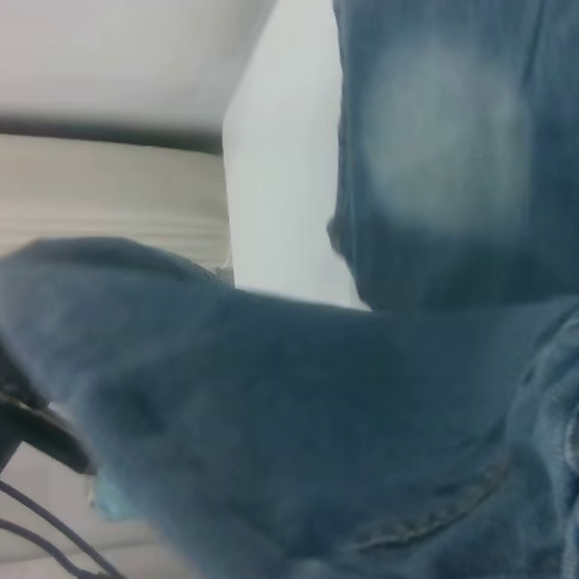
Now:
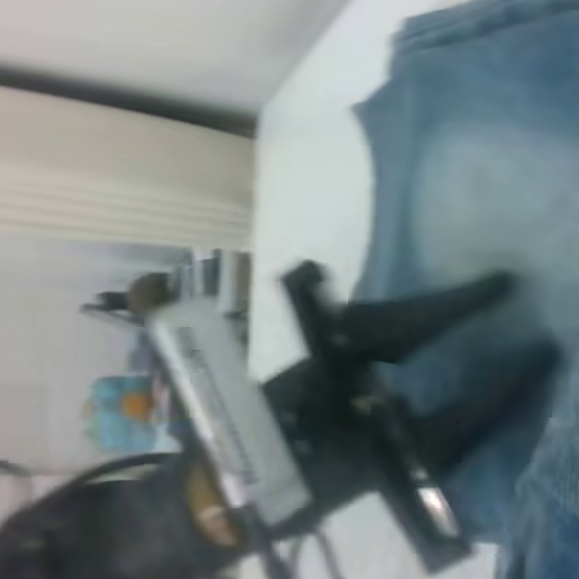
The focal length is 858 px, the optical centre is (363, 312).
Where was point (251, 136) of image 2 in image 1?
[220, 152]
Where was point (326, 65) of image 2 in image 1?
[271, 51]
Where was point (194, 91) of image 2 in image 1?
[154, 114]
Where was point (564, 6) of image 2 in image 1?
out of view
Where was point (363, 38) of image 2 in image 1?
[299, 11]
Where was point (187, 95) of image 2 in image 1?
[148, 119]
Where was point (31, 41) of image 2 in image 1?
out of view
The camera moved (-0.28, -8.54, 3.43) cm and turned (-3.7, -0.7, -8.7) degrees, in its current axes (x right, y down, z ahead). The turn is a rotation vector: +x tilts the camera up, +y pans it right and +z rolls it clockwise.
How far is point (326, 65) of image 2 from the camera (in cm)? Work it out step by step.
In image 1: (271, 51)
Lens distortion: small
With the camera's turn undone = (271, 51) rotated by (3.7, 0.7, 8.7) degrees = (325, -21)
Parallax in y = -21 − 65 = -86 px
Pixels from centre = -21 − 312 = -333 px
Depth = (focal length × move down − pixels from centre × move ahead) / parallax = (858 × (-8.54) − (-333) × 3.43) / (-86) = (-7327.32 − (-1142.19)) / (-86) = -6185.13 / (-86) = 71.9 cm
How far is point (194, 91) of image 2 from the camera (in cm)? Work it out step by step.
In image 1: (154, 114)
Lens distortion: small
With the camera's turn undone = (154, 114) rotated by (3.7, 0.7, 8.7) degrees = (198, 26)
Parallax in y = 26 − 91 = -65 px
Pixels from centre = 26 − 312 = -286 px
Depth = (focal length × move down − pixels from centre × move ahead) / parallax = (858 × (-8.54) − (-286) × 3.43) / (-65) = (-7327.32 − (-980.98)) / (-65) = -6346.34 / (-65) = 97.6 cm
